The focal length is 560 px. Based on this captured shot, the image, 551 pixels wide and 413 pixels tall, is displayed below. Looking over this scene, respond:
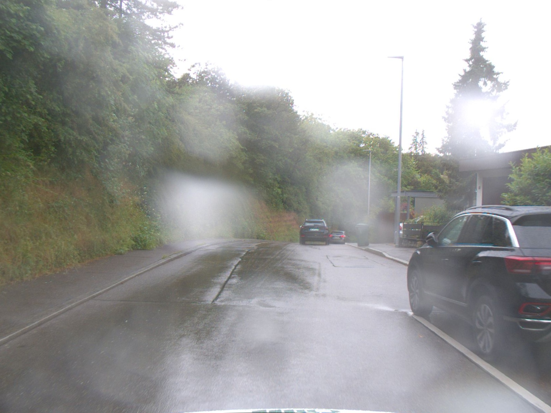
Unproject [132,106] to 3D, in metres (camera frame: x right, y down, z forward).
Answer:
(-5.34, -3.54, 20.59)

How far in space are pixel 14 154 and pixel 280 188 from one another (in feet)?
192

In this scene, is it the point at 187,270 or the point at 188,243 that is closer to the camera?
the point at 187,270

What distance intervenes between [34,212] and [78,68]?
3.57 meters

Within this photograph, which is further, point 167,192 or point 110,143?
point 167,192

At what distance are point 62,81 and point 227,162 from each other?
33.9 meters

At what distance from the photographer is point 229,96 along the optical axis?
5216 centimetres

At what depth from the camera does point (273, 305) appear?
887 cm

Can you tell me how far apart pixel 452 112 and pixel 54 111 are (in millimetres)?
15256

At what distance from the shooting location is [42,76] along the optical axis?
1286 cm

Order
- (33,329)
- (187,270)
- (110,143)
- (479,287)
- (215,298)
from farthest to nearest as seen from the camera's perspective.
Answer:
(110,143)
(187,270)
(215,298)
(33,329)
(479,287)

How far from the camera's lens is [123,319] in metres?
7.42

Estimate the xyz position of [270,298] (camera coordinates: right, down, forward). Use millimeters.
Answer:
(-86, 1498, 9451)

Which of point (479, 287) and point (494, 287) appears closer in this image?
point (494, 287)

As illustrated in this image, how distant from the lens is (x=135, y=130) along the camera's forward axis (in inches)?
806

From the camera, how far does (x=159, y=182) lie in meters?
24.3

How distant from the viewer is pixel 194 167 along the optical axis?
31403 millimetres

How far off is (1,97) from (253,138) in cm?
4527

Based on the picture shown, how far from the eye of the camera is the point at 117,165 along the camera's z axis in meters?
17.5

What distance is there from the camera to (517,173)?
12798mm

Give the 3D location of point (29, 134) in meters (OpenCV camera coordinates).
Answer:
(-5.15, -1.45, 11.56)

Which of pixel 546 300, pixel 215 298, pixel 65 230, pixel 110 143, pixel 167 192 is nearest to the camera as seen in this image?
pixel 546 300

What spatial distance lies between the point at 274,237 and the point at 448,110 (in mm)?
37306
